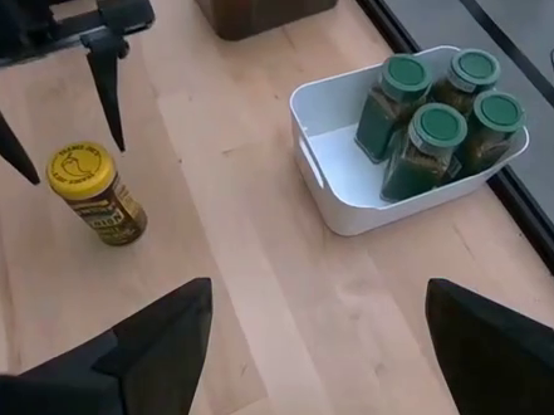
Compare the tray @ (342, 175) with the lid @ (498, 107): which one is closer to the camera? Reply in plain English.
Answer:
Should be the lid.
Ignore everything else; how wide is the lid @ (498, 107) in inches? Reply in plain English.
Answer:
Probably around 1.6 inches.
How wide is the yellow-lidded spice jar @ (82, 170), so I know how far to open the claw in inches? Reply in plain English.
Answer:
I'd estimate 1.8 inches.
